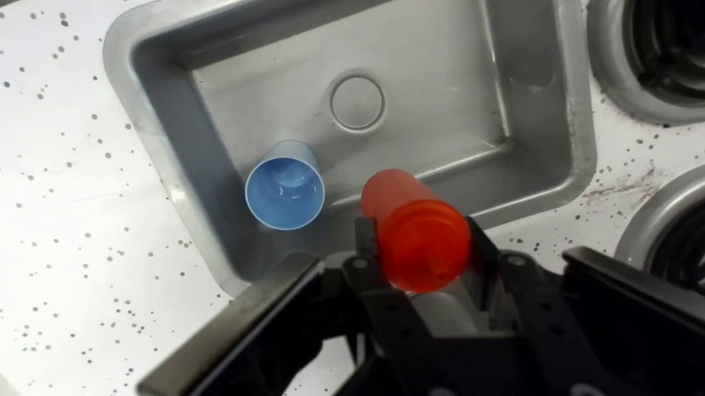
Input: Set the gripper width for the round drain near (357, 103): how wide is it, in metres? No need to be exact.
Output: 0.04
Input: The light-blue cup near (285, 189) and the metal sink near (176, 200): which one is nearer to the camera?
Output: metal sink
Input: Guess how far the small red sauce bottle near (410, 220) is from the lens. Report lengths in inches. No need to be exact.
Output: 6
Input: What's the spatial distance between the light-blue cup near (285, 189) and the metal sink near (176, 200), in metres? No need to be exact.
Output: 0.07
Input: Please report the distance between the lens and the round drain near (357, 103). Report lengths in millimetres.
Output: 296
